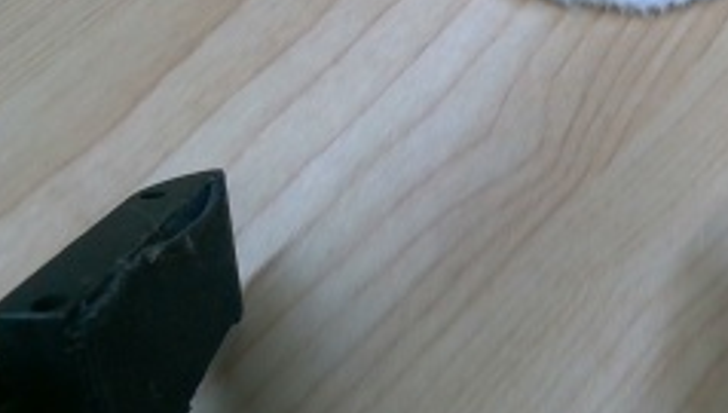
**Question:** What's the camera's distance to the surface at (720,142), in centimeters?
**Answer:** 10.6 centimeters.

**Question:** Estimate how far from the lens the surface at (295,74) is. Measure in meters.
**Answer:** 0.121 meters.

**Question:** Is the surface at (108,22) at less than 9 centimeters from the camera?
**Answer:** No.

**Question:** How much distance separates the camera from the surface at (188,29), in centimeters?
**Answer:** 12.8 centimeters.

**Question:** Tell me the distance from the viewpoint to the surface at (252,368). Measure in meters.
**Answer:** 0.100 meters.

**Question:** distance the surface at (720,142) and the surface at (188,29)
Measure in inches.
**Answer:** 3.8 inches.

